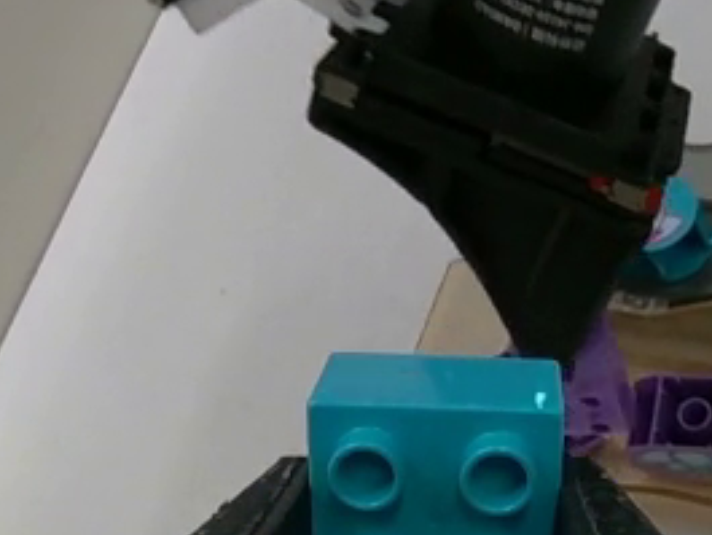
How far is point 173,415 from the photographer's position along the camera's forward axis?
58.9 cm

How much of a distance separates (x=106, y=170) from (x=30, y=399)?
0.162 metres

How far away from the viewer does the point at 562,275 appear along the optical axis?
304 mm

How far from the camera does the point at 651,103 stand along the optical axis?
0.288 m

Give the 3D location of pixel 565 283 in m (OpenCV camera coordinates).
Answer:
(0.062, 0.005, 0.306)

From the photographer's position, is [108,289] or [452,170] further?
[108,289]

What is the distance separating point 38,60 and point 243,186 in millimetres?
159

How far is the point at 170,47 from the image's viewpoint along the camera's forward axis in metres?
0.749

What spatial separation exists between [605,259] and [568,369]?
0.054m

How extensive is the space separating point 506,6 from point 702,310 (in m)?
0.192

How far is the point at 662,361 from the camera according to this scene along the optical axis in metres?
0.432

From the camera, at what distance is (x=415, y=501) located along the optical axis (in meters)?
0.127

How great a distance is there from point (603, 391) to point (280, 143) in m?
0.332

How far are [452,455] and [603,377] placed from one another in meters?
0.253

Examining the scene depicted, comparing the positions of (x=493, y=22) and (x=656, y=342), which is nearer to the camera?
(x=493, y=22)

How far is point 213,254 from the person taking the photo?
63.4 cm

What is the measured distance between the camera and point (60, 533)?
0.590 meters

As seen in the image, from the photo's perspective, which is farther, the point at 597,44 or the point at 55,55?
the point at 55,55

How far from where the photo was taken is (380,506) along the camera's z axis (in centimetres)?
12.5

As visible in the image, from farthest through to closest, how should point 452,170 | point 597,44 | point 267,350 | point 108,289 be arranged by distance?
point 108,289 > point 267,350 > point 452,170 > point 597,44

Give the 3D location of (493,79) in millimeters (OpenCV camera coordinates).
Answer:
(36, -48, 275)

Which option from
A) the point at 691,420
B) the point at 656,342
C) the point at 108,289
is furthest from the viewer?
the point at 108,289

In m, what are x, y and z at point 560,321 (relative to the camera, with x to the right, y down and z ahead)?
(0.062, 0.016, 0.317)
